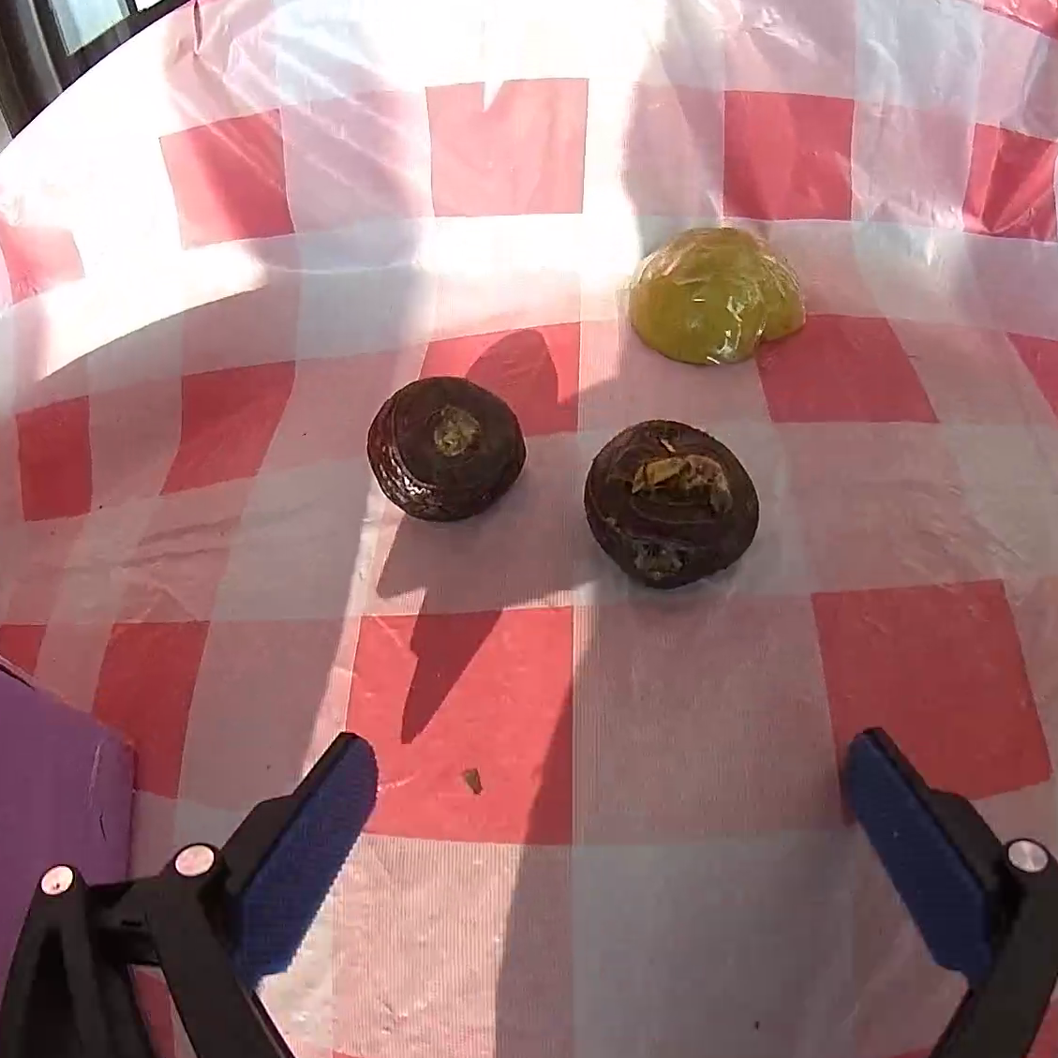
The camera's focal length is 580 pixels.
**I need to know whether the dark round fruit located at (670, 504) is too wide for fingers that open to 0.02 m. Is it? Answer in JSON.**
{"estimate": true}

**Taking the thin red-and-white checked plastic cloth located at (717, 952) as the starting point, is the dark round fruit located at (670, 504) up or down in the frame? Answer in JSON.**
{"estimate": "up"}

